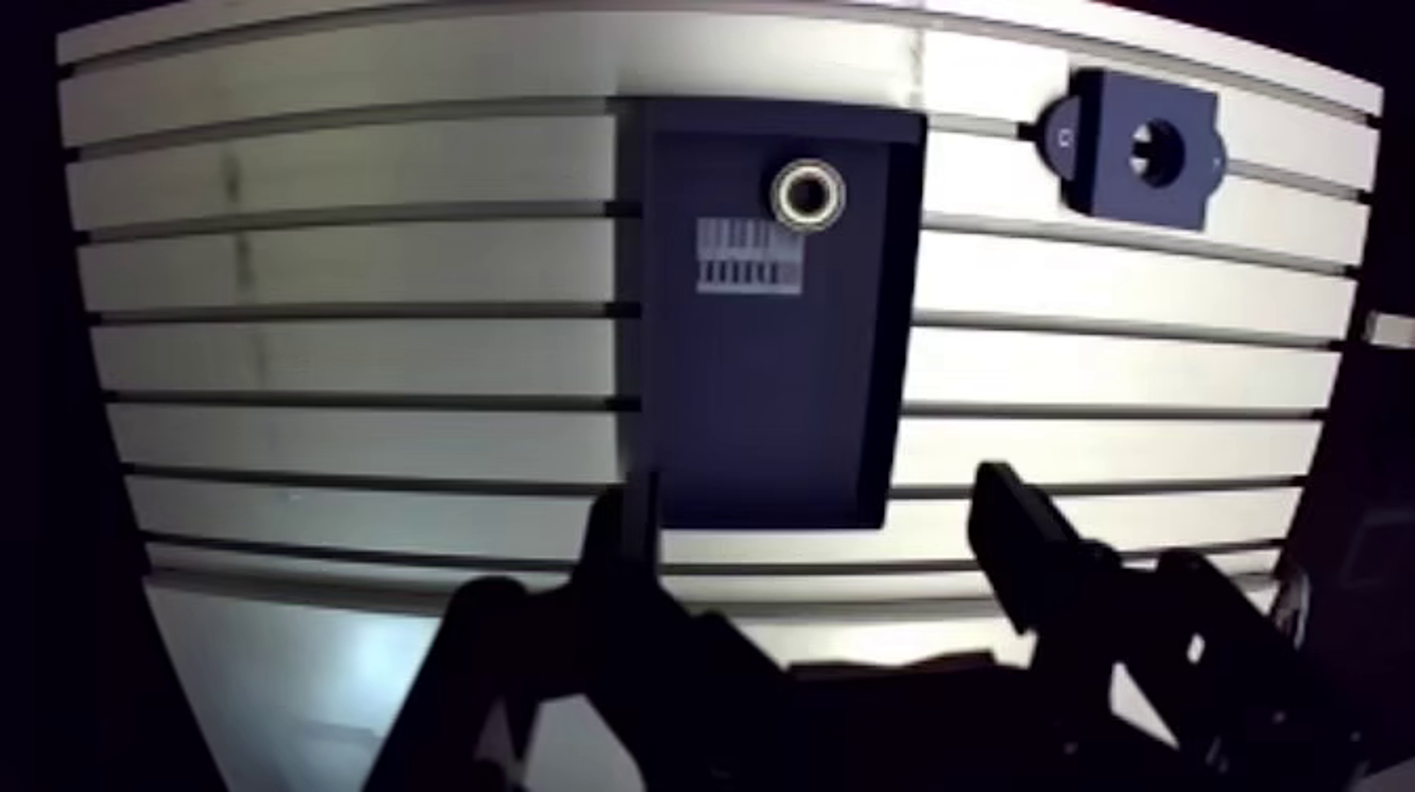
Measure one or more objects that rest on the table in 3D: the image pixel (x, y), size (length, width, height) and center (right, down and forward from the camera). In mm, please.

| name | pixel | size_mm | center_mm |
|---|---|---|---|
| dark blue bearing housing | [1121, 146] | [107, 73, 26] | [219, -127, 358] |

